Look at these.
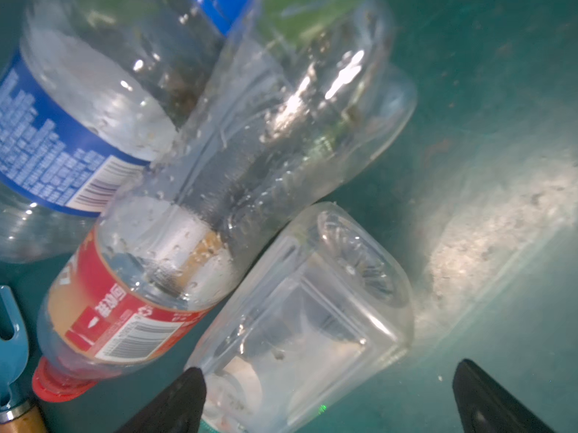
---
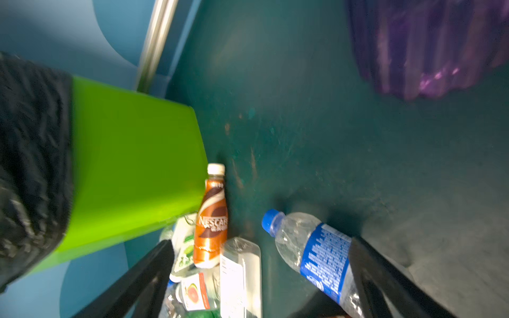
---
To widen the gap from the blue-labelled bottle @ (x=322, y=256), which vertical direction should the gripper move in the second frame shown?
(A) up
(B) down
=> (A) up
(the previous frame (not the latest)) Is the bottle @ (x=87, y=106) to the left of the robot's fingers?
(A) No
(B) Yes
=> (B) Yes
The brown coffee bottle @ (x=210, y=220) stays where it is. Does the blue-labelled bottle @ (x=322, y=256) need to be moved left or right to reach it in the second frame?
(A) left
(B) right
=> (A) left
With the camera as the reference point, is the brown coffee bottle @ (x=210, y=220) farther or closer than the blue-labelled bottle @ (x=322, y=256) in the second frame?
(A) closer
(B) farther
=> (B) farther
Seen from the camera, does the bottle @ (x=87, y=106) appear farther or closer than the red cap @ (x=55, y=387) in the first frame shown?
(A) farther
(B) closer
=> (B) closer
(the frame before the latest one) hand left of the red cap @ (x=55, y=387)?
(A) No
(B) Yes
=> (A) No
